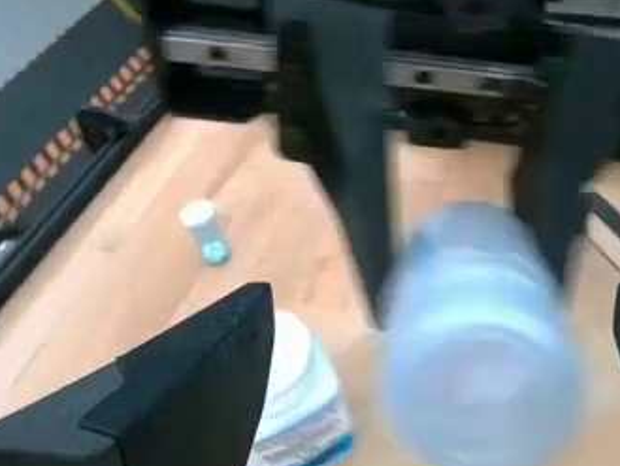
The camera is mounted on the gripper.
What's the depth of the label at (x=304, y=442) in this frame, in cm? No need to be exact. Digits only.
25
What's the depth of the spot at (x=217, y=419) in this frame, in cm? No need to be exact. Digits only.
8
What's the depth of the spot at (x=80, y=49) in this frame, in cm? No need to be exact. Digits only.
261
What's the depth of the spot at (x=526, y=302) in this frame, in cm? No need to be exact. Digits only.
11
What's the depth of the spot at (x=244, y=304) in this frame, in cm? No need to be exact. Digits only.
10
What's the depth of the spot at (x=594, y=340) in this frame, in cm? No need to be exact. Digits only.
30
